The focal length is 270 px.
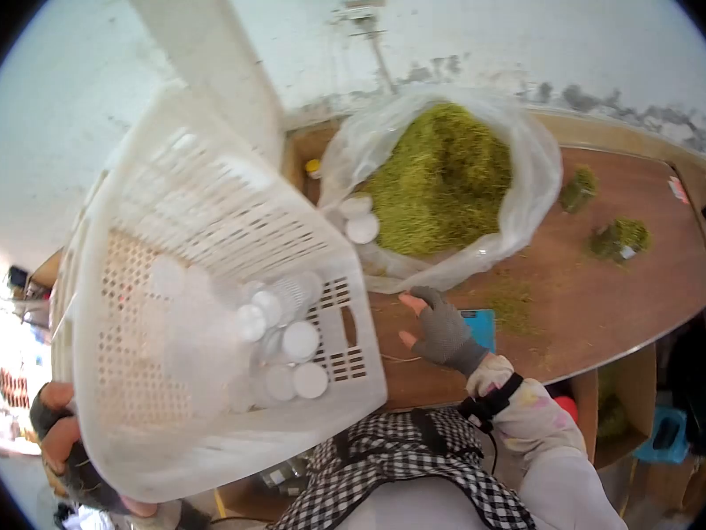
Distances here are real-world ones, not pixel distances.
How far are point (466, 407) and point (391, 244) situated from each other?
1.374 feet

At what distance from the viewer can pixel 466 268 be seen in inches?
21.85

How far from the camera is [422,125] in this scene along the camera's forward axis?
0.579 metres

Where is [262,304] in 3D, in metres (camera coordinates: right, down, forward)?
(-0.204, 0.087, 0.583)

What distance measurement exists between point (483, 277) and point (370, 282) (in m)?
0.274

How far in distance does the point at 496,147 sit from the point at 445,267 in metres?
0.380

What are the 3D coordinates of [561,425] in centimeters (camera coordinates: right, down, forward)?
(28.1, 21.6, 23.5)

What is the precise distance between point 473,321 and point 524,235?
0.780 ft

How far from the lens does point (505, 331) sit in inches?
21.38

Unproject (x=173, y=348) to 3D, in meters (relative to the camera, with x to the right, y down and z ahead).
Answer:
(-0.328, 0.149, 0.400)

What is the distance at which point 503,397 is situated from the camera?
1.136ft

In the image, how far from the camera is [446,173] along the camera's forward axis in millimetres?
628

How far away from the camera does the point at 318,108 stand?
62.1 centimetres

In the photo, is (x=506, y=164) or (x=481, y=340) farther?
(x=506, y=164)

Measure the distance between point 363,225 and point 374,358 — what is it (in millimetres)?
317

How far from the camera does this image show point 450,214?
63.4 centimetres

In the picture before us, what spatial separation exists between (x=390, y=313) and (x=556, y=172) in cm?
54.6

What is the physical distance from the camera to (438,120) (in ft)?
1.776

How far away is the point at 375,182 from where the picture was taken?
2.270ft
